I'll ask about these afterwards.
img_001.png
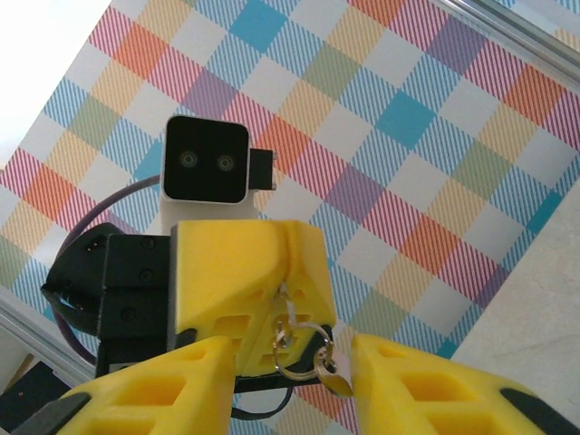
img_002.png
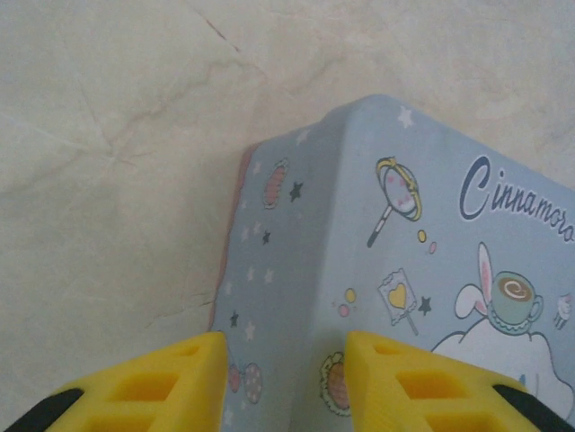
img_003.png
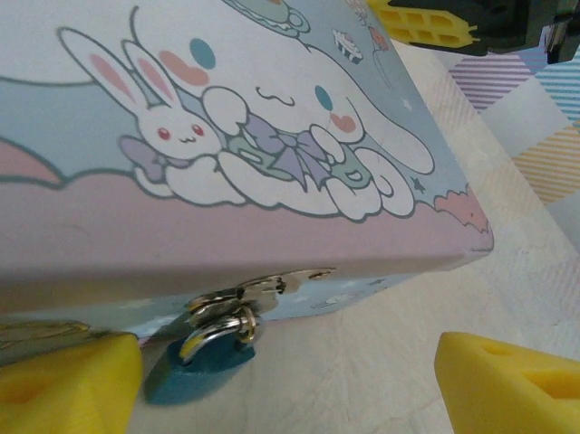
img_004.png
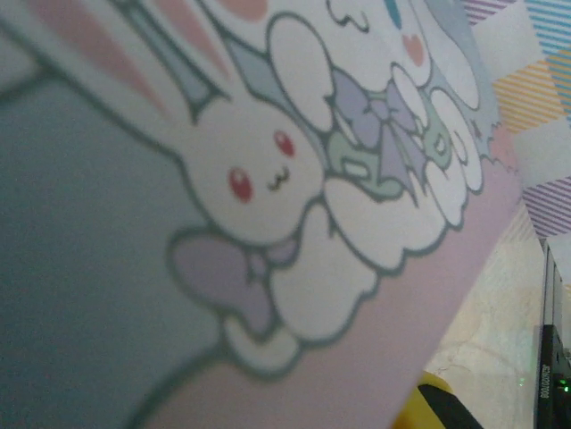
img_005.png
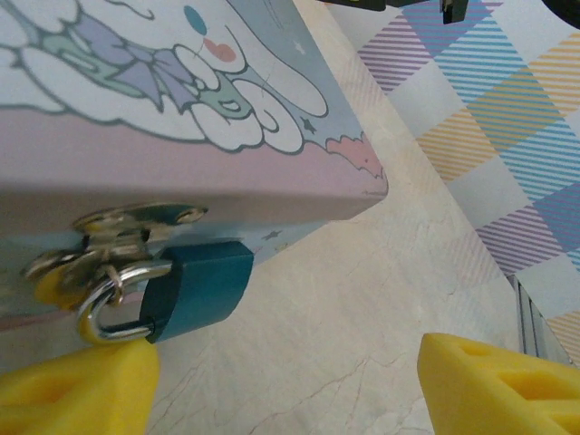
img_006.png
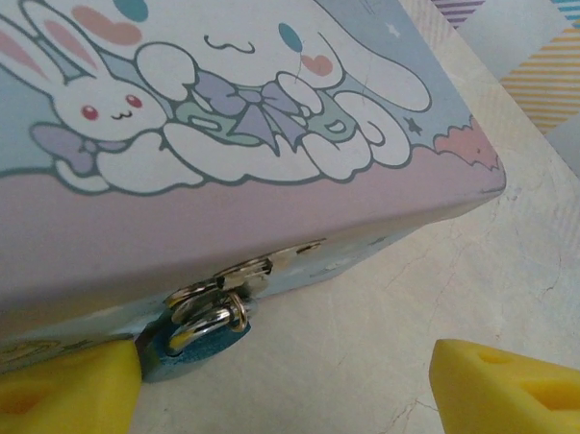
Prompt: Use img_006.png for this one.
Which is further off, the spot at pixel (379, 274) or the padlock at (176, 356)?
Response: The spot at pixel (379, 274)

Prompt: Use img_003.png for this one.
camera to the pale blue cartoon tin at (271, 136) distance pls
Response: 0.07 m

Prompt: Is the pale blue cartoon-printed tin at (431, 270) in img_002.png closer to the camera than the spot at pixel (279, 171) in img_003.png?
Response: No

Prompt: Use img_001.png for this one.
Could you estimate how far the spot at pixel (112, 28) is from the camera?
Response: 0.73 m

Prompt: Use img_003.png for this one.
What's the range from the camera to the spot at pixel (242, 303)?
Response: 0.08 m

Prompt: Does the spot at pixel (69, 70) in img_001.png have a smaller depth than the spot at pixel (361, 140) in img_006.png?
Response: No

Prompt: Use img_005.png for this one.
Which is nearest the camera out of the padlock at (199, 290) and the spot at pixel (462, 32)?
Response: The padlock at (199, 290)

